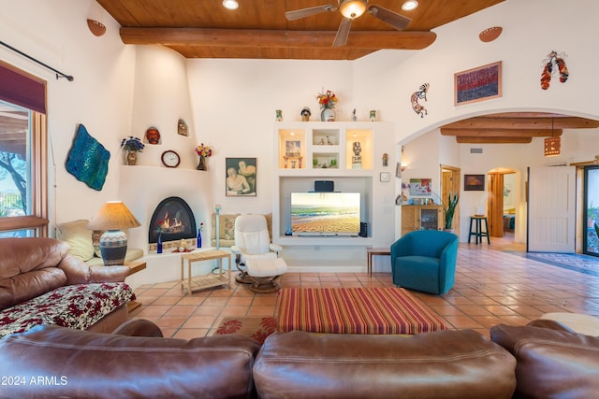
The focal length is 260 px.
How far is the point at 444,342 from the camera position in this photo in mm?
762

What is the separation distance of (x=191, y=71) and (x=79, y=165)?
2.54 m

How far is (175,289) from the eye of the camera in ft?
11.7

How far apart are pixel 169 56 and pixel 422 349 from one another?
5062 mm

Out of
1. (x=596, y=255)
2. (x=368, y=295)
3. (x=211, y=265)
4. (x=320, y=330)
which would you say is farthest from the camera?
(x=596, y=255)

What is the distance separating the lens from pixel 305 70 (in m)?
4.64

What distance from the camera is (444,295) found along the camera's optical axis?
339 centimetres

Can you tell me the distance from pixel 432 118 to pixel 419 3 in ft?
4.80

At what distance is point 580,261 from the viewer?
16.6 ft

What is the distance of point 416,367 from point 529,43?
158 inches

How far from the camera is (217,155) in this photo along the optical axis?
15.3ft

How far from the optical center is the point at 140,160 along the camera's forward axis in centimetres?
393

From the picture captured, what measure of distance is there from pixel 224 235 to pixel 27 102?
2888 mm

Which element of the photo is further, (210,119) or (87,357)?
(210,119)

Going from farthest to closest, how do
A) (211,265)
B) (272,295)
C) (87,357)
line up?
(211,265), (272,295), (87,357)

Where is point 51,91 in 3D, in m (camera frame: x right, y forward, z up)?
(-2.61, 2.69, 1.14)

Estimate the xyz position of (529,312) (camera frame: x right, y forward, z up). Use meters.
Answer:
(2.59, 2.88, -1.27)

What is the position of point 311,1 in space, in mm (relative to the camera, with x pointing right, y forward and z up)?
(141, 3092, 2396)

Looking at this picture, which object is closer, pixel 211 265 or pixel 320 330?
pixel 320 330

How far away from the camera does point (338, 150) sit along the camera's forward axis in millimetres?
4305

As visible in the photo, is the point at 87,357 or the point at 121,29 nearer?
the point at 87,357

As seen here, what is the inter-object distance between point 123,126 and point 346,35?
334 centimetres

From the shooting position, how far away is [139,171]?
377 centimetres
